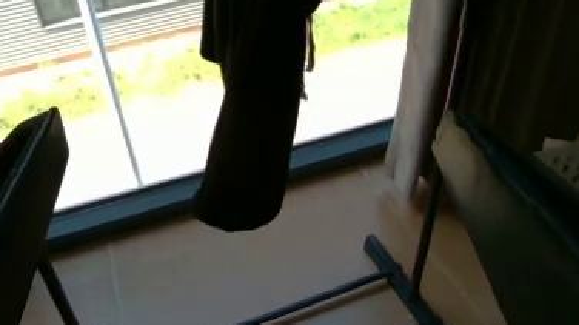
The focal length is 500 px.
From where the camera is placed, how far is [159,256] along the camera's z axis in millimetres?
1399

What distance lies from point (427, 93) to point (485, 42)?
0.580 ft

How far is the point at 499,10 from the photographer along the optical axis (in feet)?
4.04

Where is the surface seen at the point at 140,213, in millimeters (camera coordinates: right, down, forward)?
(-441, 150, 1454)

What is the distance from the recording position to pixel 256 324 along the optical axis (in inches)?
49.13

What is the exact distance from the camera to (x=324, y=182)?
162.2 cm

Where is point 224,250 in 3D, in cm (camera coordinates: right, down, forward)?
(-18.8, 24.6, 141.8)

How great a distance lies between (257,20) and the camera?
502 mm

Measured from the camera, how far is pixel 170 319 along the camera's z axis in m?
1.26

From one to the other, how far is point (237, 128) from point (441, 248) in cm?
103.8

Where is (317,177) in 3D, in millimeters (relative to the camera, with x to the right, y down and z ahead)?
(83, 47, 1638)

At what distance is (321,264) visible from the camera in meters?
1.40

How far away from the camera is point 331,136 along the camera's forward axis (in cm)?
168.5

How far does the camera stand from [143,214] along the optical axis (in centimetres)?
146.1
